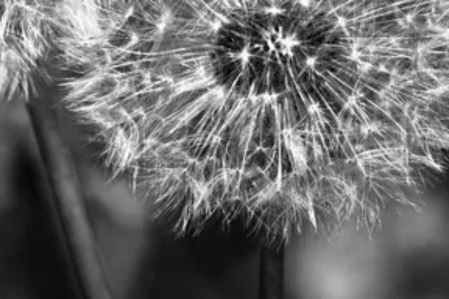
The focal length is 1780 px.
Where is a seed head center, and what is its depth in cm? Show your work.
Location: (276, 52)
Edge pixels: (212, 52), (342, 50)
Apparent size = sqrt((342 - 212)^2 + (52 - 50)^2) = 130 px
Real size: about 1.4 cm
Depth = focal length * real size / apparent size = 1780 * 1.4 / 130 = 19.2 cm
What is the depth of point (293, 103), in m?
0.19
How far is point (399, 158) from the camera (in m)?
0.20
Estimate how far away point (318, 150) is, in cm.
19.1
